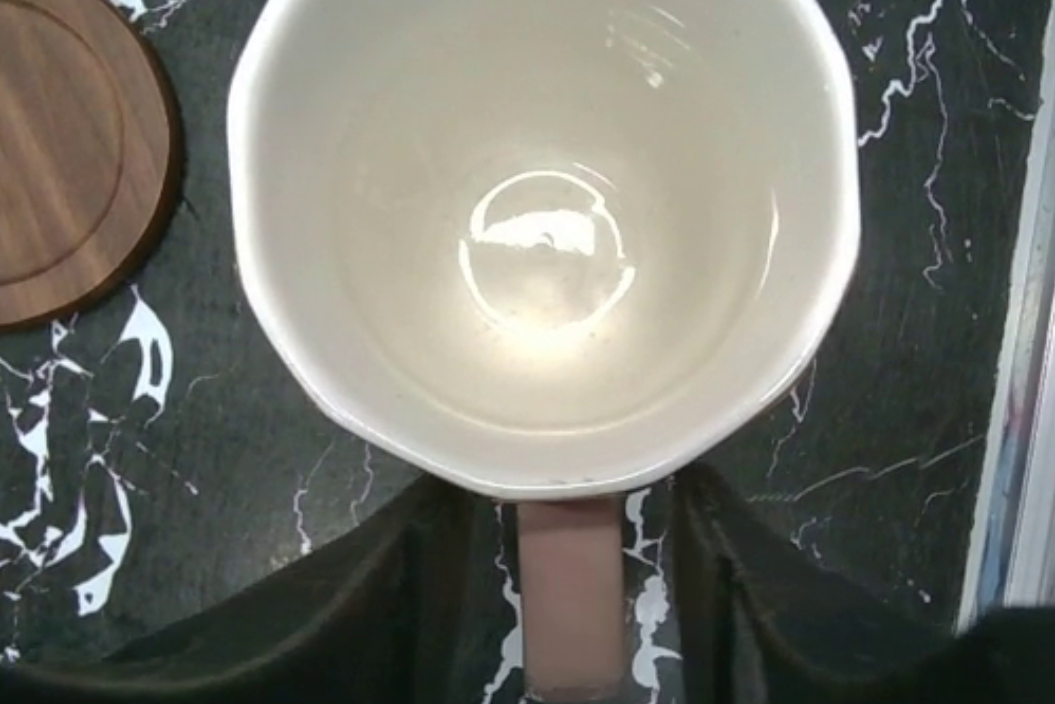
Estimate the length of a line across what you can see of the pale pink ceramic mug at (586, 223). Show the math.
Physical size ≈ 8.0 cm
Edge pixels: (330, 415), (835, 39)
Size in pixels = √((835 - 330)² + (415 - 39)²) = 630 px
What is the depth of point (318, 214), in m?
0.121
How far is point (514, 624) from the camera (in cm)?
23.3
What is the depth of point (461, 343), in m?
0.139
